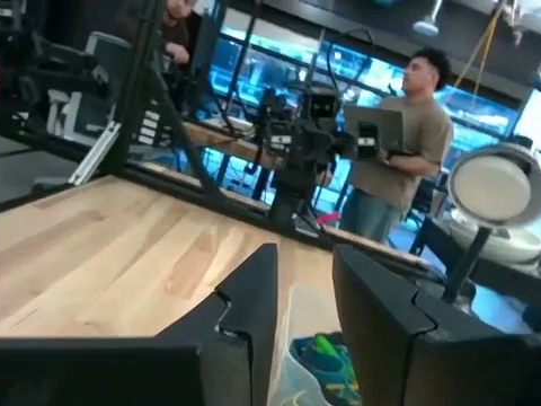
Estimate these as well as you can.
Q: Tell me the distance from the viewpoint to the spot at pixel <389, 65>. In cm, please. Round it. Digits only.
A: 420
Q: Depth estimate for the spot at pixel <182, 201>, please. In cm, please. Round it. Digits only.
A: 76
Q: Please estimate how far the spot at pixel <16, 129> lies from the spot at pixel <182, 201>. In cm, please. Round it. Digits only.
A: 38
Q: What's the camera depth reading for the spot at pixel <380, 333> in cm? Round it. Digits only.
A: 7
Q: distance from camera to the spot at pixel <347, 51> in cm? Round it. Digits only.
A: 422
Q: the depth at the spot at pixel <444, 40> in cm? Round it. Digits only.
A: 414
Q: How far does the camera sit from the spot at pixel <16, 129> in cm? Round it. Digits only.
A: 77
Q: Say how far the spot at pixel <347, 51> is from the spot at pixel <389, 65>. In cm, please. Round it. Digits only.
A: 51
